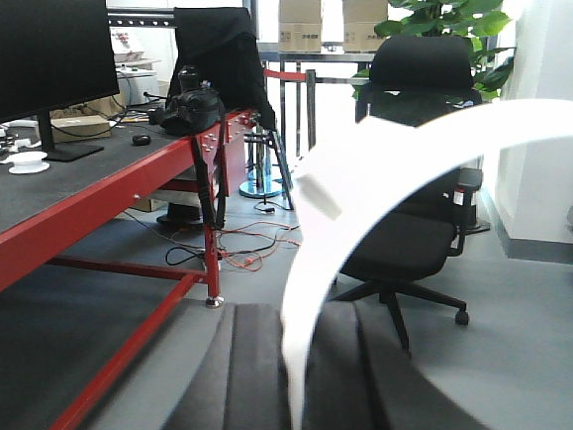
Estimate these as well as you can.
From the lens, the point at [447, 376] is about 1.67 meters away.
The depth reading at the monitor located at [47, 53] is 1.51 meters.
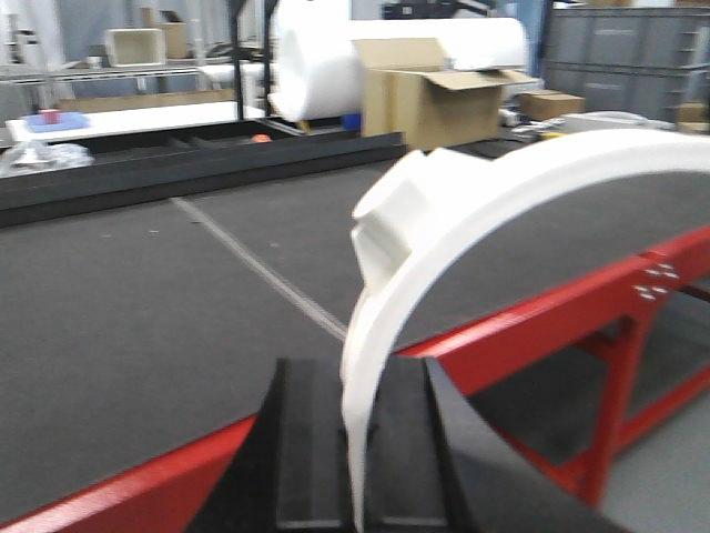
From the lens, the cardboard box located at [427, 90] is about 1.70 meters away.
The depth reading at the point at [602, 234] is 1.12 meters.
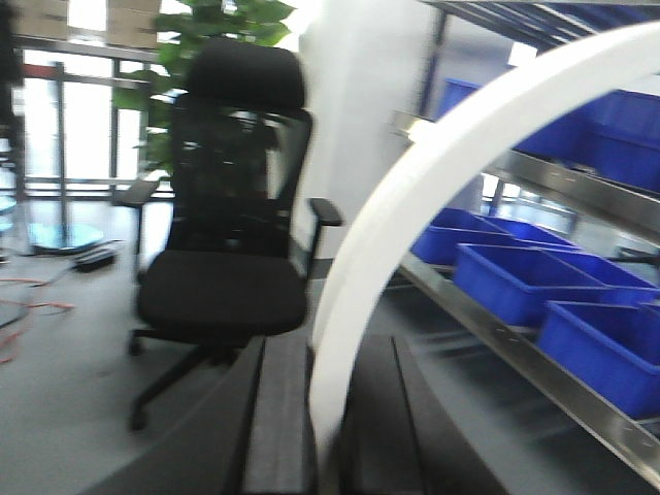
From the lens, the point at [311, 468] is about 0.08 meters away.
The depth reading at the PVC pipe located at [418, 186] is 0.08 meters.
